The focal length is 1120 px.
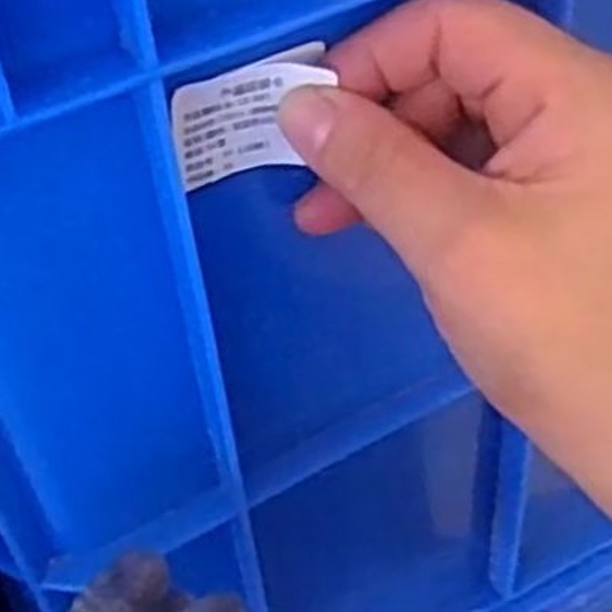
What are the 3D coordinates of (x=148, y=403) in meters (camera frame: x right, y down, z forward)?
(-0.045, 0.027, 0.319)

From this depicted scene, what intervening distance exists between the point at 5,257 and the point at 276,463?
129 mm

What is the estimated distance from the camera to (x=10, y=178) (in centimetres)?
24.2

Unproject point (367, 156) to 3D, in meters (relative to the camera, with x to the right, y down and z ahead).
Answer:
(0.014, -0.033, 0.245)

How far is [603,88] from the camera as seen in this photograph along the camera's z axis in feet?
0.749

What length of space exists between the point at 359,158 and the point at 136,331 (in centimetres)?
8.5

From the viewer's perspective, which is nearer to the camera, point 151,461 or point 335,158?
point 335,158

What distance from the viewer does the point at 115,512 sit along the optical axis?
1.123 ft

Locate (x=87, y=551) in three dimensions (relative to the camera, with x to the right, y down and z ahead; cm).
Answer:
(-6.6, 7.3, 34.2)

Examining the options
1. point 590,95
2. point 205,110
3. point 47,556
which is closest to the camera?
point 590,95

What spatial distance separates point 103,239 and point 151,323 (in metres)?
0.035

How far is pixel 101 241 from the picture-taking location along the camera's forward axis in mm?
268

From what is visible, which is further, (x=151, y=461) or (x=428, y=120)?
(x=151, y=461)

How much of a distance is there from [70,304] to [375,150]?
0.089 metres

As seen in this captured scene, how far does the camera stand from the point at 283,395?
347 mm

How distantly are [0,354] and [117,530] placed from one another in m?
0.087

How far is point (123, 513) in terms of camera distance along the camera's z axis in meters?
0.344

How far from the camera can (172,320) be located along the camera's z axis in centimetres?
29.6

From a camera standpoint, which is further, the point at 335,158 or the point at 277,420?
the point at 277,420

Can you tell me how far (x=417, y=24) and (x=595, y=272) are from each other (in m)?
0.066

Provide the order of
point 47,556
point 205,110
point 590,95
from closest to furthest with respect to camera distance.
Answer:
1. point 590,95
2. point 205,110
3. point 47,556

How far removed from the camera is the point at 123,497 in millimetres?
342

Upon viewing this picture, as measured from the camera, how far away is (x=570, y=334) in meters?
0.234
